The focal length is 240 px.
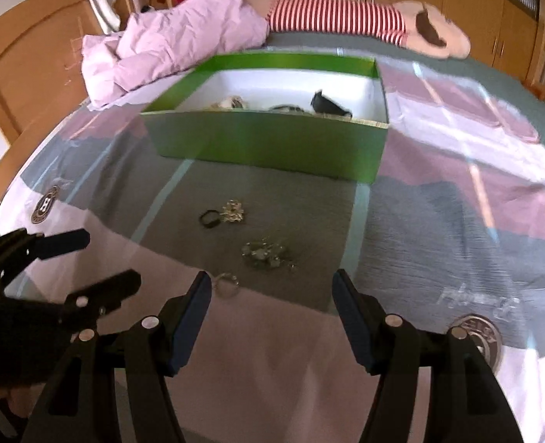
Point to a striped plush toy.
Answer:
[354,19]

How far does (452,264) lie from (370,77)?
0.290m

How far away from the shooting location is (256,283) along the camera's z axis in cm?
18.5

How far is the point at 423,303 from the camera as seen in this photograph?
0.515 ft

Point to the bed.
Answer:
[25, 62]

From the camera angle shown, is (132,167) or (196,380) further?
(132,167)

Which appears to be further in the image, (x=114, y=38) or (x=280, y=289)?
(x=114, y=38)

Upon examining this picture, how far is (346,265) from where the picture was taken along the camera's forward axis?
0.608 feet

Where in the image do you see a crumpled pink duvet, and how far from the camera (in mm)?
(169, 51), 438 mm

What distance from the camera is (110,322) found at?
168 millimetres

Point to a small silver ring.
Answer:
(225, 281)

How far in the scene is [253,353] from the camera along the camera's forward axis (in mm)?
153

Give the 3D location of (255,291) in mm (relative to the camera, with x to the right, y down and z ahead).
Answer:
(-14, 55, 181)

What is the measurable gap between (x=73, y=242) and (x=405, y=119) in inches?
17.05

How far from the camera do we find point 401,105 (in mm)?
320

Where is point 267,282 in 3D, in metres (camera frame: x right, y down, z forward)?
(-0.004, 0.048, 0.184)

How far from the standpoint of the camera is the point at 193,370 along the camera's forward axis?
0.147m

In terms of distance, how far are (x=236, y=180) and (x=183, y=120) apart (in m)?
0.089

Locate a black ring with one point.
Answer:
[209,218]

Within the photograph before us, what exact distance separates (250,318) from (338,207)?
0.414 ft

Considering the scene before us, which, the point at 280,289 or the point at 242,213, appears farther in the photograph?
the point at 242,213

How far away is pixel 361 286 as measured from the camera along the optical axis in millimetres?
174

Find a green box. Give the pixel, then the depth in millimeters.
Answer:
[269,143], 223 millimeters
